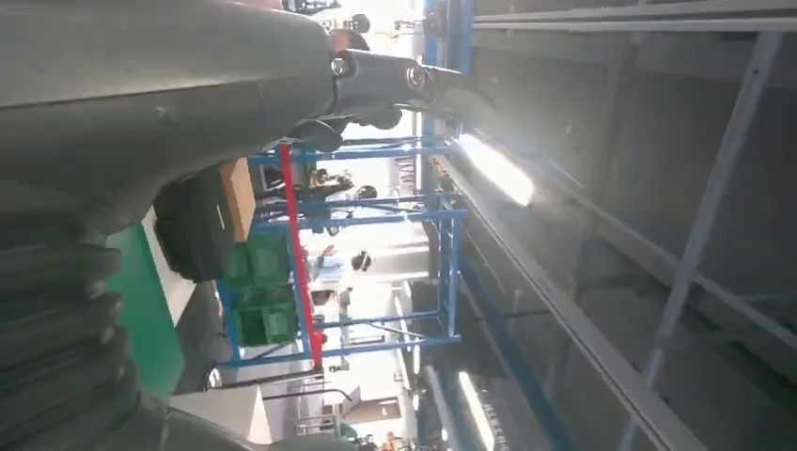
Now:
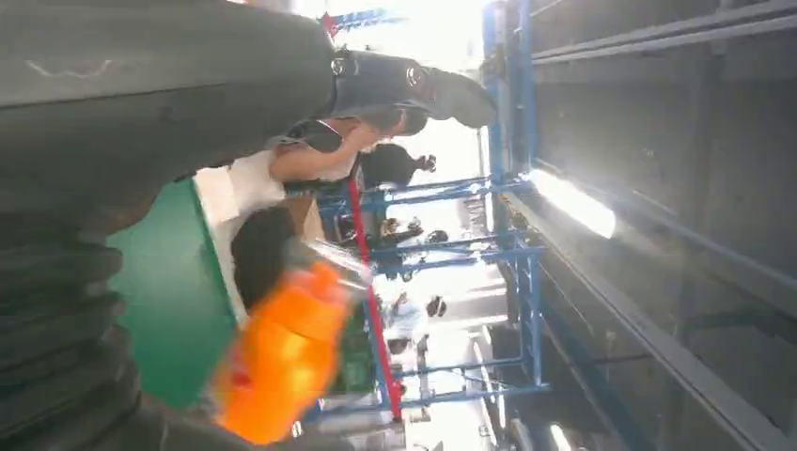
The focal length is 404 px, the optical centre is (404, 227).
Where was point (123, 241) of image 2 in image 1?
hidden
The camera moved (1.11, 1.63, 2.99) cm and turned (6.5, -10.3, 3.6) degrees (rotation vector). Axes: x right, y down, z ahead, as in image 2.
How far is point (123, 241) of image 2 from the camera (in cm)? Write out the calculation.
Match in image 1: hidden, so can't triangulate
Depth ≈ 58.6 cm
